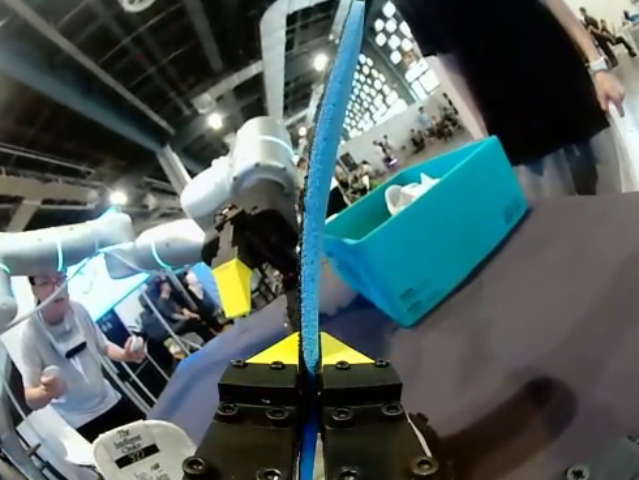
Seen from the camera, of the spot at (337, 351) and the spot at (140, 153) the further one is the spot at (140, 153).
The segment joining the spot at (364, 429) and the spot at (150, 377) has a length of 3.34m.
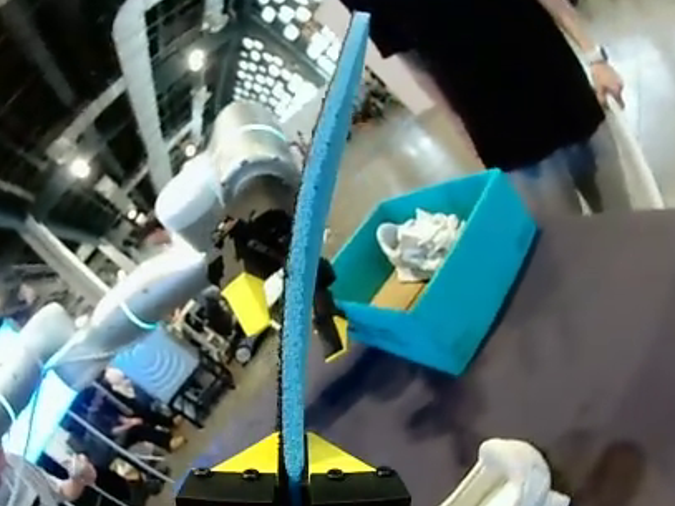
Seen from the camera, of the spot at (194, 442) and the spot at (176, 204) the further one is the spot at (194, 442).
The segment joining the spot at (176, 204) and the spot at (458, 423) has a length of 0.47m.
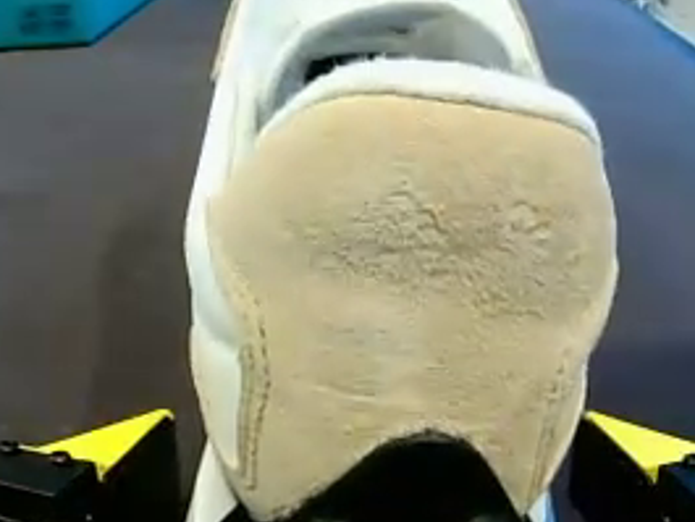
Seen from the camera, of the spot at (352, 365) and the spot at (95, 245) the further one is the spot at (95, 245).
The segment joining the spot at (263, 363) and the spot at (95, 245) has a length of 0.17m.
